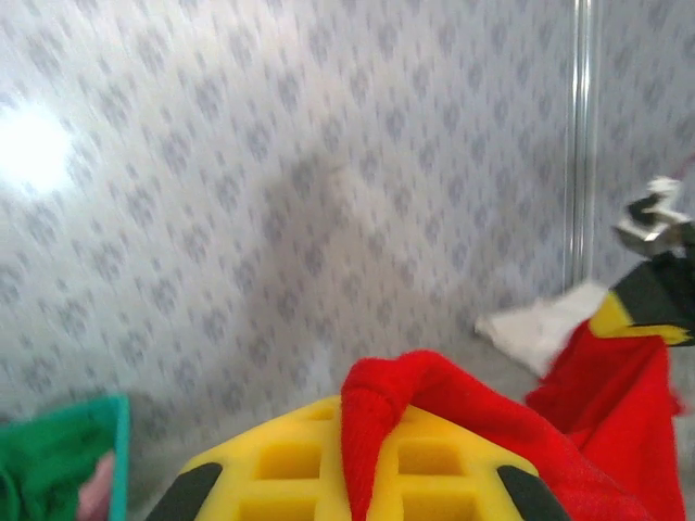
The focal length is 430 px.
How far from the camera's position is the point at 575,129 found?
870mm

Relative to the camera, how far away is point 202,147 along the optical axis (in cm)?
59.1

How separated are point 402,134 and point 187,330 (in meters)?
0.466

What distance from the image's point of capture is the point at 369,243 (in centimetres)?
73.5

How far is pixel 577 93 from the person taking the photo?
85.1cm

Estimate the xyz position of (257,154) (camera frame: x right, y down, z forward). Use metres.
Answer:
(-0.139, -0.156, 0.625)

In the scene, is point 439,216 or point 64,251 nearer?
point 64,251

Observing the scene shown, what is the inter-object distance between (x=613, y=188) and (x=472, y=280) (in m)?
0.340

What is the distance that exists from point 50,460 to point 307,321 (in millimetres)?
378

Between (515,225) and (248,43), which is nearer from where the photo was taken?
(248,43)

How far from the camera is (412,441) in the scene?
0.070m

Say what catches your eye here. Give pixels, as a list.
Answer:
- red t-shirt [434, 396]

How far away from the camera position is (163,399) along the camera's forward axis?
2.092 ft

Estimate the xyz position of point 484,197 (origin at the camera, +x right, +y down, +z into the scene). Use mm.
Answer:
(255, -124, 821)

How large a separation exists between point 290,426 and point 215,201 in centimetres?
58.0

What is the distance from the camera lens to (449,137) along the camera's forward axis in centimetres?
75.9

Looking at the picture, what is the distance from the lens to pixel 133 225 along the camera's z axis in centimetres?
57.3

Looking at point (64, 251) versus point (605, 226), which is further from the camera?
point (605, 226)
